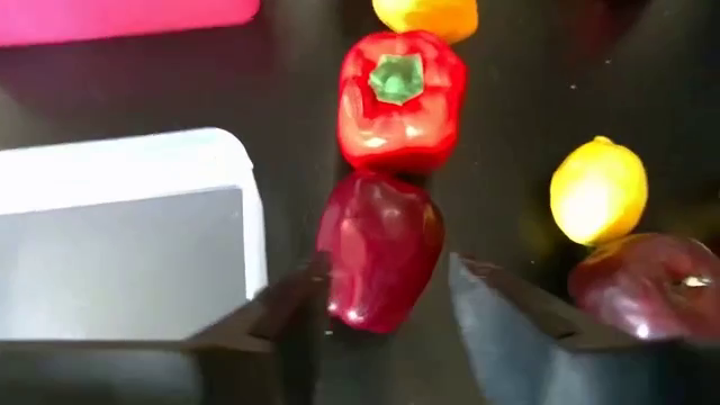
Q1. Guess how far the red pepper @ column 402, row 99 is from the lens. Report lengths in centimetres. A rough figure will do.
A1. 19

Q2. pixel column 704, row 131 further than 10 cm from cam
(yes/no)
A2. yes

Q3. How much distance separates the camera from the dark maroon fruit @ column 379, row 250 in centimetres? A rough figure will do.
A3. 16

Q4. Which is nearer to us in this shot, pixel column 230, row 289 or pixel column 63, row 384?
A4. pixel column 63, row 384

